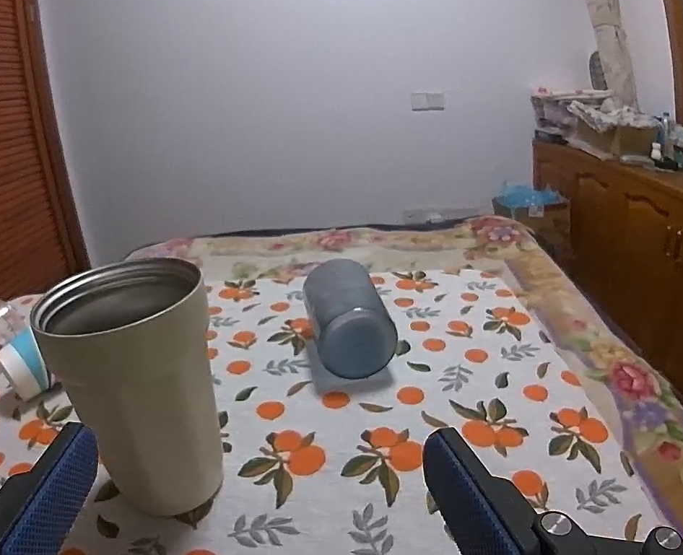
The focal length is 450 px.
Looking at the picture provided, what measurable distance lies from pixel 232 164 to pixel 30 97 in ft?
4.014

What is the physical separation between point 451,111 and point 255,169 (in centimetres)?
107.4

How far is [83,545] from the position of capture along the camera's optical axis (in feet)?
0.619

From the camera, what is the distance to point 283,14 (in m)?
1.933

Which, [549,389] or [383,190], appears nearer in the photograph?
[549,389]

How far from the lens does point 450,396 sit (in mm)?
321

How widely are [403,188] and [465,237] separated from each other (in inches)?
37.36

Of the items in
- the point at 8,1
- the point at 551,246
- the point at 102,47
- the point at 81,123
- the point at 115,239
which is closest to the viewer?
the point at 8,1

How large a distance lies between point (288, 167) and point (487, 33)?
1.309m

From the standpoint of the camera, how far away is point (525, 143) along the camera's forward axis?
7.310ft

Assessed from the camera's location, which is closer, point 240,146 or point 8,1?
point 8,1

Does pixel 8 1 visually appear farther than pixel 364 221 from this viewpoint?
No

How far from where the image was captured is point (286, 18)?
1942 millimetres

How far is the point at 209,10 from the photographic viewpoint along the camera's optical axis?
189.5 centimetres

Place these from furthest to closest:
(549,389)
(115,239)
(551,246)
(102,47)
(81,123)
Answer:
(115,239), (81,123), (102,47), (551,246), (549,389)

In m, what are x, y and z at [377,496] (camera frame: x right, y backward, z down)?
(0.025, -0.238, 0.127)

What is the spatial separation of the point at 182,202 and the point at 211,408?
7.427ft

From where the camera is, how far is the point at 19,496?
0.063 m

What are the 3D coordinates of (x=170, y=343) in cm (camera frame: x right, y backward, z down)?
(-7.3, -17.8, 2.8)

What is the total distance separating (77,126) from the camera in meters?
2.067

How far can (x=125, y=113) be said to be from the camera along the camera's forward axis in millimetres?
2071

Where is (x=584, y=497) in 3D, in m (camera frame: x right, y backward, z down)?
(0.155, -0.218, 0.127)

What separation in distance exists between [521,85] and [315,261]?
165.5 cm
